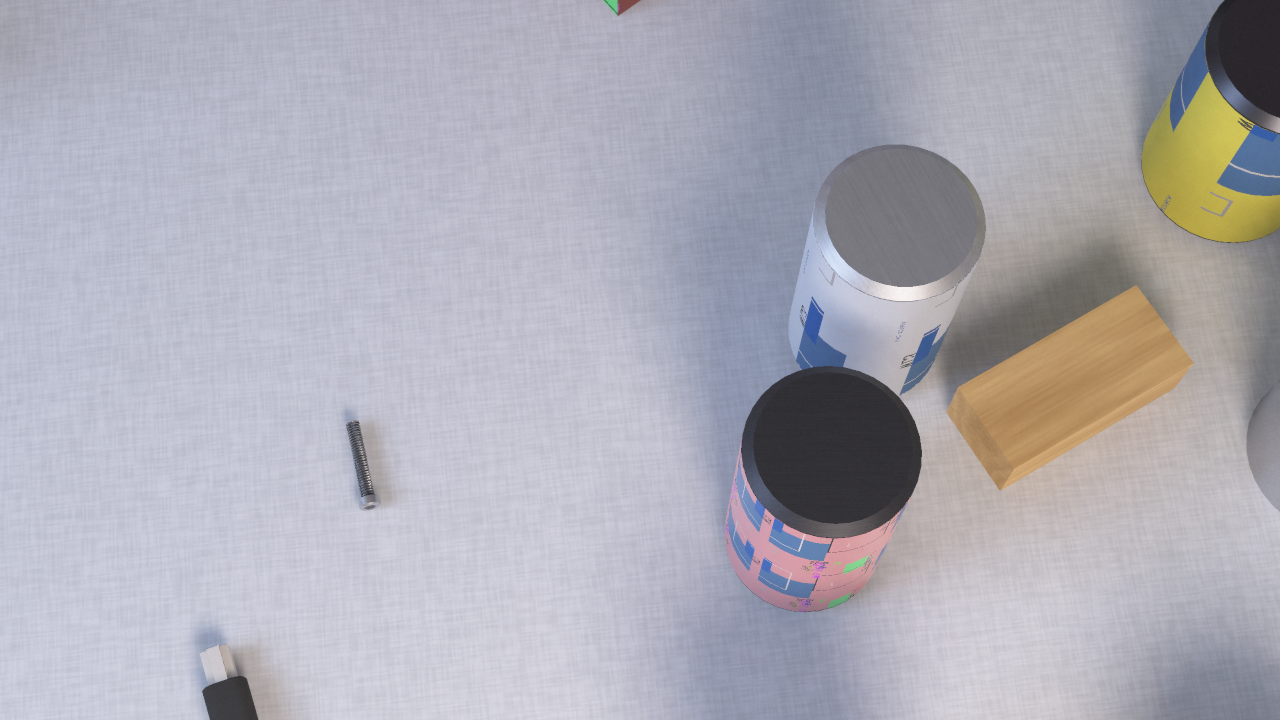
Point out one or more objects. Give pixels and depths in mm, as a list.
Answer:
- bolt (362,468): 821 mm
- can (885,264): 732 mm

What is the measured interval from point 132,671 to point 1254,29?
20.68 inches

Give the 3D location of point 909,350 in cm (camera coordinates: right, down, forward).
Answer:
(10.9, -0.4, 78.4)

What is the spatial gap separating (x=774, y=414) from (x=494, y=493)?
6.45 inches

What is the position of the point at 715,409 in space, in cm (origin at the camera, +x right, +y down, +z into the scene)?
(3.3, 2.1, 84.0)

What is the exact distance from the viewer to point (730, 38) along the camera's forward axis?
90.5cm

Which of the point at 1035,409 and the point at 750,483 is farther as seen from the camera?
the point at 1035,409

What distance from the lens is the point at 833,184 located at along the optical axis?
744mm

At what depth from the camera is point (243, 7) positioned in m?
0.908

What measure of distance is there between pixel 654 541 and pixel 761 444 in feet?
0.418

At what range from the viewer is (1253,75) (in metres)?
0.777

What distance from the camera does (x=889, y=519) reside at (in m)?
0.701

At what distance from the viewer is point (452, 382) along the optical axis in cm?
84.3

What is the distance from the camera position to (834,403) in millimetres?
712

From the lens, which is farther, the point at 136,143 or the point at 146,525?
the point at 136,143

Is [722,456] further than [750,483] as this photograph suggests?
Yes

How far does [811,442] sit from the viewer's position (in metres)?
0.707

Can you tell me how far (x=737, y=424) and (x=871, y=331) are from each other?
98 millimetres
